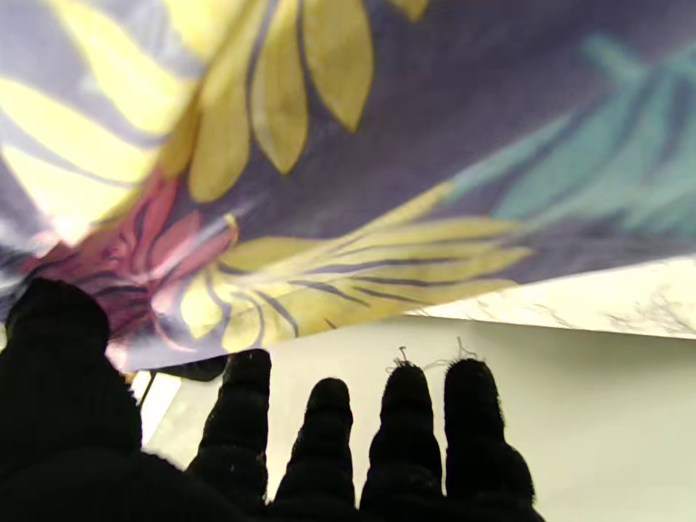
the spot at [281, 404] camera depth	0.66m
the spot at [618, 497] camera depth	0.39m
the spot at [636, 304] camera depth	0.40m
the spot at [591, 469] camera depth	0.41m
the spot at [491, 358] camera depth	0.54m
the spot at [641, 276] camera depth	0.36m
